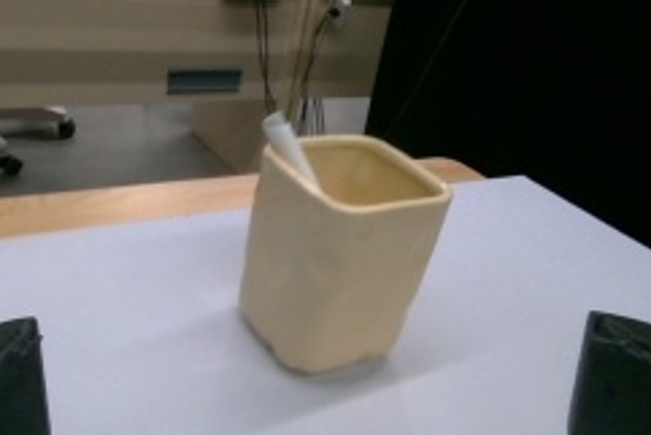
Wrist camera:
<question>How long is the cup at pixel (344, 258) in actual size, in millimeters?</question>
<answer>Approximately 137 millimeters.</answer>
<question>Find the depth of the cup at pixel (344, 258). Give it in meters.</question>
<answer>Approximately 0.277 meters.</answer>
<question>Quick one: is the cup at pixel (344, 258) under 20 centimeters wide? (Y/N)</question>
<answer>Y.</answer>
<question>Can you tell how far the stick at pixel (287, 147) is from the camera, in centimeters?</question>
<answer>Approximately 30.2 centimeters.</answer>
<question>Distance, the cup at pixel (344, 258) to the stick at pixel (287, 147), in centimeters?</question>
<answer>Approximately 6.9 centimeters.</answer>
